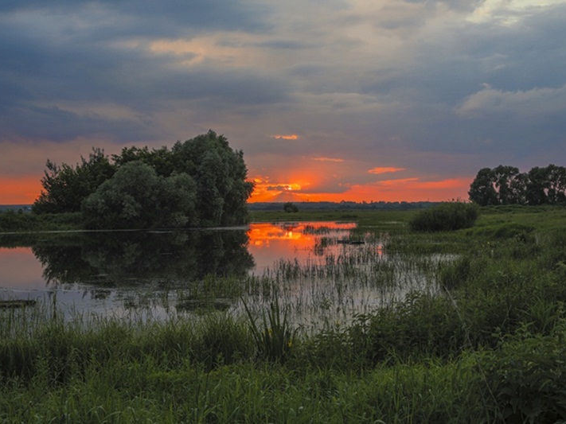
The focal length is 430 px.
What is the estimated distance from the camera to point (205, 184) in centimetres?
6249

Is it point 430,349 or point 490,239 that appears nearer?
point 430,349

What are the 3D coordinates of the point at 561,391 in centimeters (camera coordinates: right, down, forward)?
(247, 160, 380)

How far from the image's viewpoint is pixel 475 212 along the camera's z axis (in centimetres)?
4280

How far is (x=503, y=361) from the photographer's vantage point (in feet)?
13.8

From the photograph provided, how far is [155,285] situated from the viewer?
1695 centimetres

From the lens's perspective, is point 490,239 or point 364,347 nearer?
point 364,347

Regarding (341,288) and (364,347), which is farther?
(341,288)

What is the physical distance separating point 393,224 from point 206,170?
27.5m

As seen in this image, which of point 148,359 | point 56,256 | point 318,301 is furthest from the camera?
point 56,256

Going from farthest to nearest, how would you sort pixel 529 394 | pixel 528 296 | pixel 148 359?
pixel 528 296
pixel 148 359
pixel 529 394

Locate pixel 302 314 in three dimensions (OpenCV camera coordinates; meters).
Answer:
(0.52, 2.82, 11.73)

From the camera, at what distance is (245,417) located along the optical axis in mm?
4335

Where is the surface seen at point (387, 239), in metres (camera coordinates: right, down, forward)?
(8.50, 2.28, 34.95)

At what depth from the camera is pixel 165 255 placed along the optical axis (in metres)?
27.8

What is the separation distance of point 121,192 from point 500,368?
5651 centimetres

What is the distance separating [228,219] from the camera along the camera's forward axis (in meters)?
70.1

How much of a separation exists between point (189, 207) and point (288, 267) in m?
42.0

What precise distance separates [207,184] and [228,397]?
58703 millimetres

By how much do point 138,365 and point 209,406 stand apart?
207 cm

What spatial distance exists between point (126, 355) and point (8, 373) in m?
1.87

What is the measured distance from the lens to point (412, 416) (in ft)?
14.2

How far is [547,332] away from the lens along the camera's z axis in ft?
25.9
